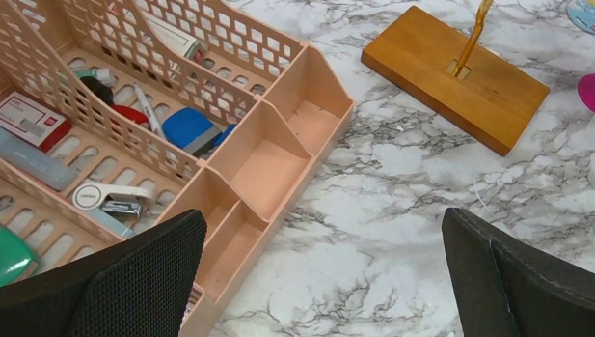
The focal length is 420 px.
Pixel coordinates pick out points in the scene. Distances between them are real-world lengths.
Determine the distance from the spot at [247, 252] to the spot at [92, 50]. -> around 300 mm
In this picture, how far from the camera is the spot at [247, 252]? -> around 390 mm
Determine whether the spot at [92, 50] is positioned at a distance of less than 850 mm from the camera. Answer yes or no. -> yes
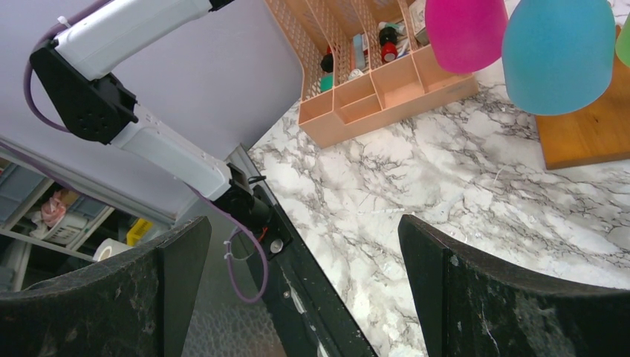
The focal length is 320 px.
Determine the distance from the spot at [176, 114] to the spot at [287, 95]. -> around 291 mm
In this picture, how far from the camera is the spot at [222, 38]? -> around 734 mm
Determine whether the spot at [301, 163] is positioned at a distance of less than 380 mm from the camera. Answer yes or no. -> no
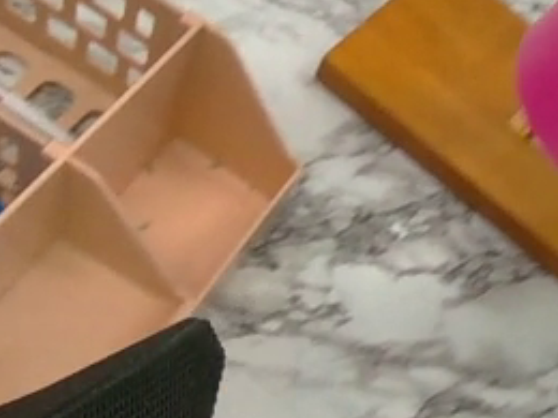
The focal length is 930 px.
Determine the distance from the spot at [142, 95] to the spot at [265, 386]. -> around 135 mm
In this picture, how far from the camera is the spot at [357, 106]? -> around 493 mm
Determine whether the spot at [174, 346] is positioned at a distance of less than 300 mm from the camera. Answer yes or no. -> yes
